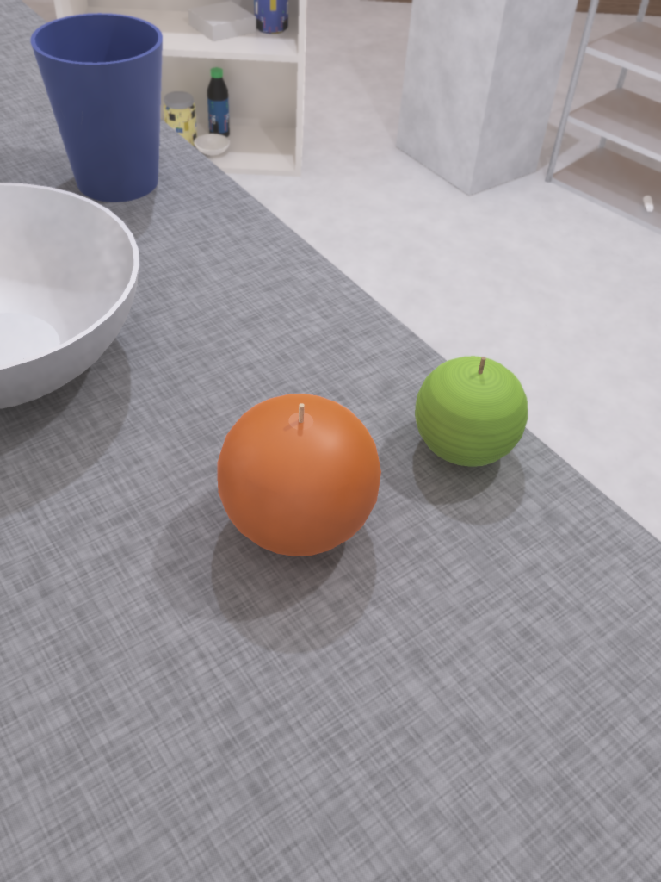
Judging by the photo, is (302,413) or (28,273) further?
(28,273)

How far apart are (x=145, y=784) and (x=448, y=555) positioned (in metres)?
0.18

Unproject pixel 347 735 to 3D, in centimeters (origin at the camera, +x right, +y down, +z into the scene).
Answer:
(0.7, 12.8, 36.8)

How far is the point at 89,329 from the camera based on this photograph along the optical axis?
446 mm

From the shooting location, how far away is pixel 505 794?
35.4 centimetres

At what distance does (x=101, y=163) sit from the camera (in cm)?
62.5

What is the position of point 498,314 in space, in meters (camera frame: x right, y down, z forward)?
(0.342, -0.256, 1.720)

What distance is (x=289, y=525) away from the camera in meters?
0.39

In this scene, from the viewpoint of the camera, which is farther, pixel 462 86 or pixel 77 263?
pixel 462 86

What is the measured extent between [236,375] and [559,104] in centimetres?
221.6

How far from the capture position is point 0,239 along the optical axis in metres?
0.55

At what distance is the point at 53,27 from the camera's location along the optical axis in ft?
2.00

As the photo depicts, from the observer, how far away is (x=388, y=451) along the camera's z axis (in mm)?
486

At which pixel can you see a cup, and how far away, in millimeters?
(105, 99), 585 millimeters

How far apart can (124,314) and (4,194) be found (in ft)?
0.48

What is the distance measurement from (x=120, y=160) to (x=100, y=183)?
0.03 meters

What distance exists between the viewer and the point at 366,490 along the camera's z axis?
15.64 inches

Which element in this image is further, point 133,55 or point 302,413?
point 133,55
